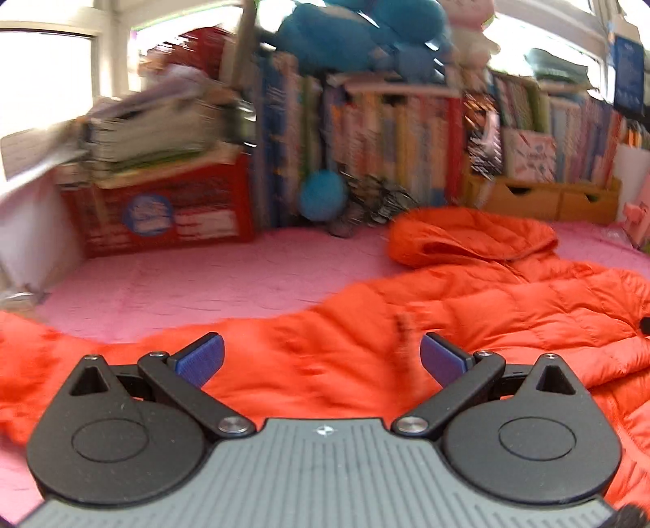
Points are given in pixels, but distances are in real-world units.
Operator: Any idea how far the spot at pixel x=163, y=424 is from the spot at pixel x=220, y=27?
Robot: 51.1 cm.
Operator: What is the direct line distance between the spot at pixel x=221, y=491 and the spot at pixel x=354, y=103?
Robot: 50.2 cm.
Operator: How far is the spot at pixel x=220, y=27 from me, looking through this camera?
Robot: 34.7 cm.
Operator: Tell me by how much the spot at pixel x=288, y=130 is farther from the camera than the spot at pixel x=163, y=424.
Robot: 37.1 cm.
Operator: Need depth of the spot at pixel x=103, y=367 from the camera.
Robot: 7.2 cm.
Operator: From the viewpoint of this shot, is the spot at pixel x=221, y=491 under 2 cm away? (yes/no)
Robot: No.
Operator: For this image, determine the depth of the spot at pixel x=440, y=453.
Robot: 4.9 cm.
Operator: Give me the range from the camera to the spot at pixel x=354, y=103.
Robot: 44.0 cm.
